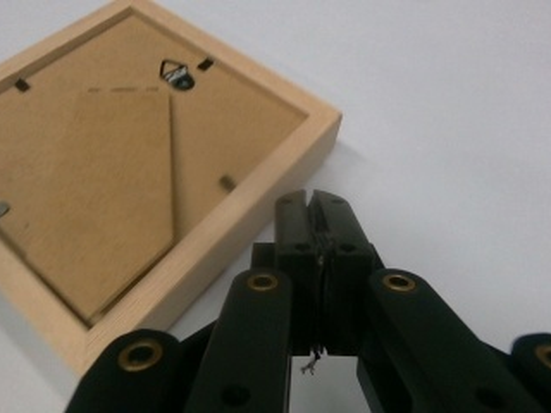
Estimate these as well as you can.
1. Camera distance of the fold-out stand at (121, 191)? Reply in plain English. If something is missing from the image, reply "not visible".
From where the picture was taken, the fold-out stand at (121, 191) is about 0.123 meters away.
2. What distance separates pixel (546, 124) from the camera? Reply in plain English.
The scene depth at pixel (546, 124) is 0.186 meters.
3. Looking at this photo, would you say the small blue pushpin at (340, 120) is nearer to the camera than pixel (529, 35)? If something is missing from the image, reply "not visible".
not visible
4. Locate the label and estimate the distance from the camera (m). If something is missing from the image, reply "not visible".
not visible
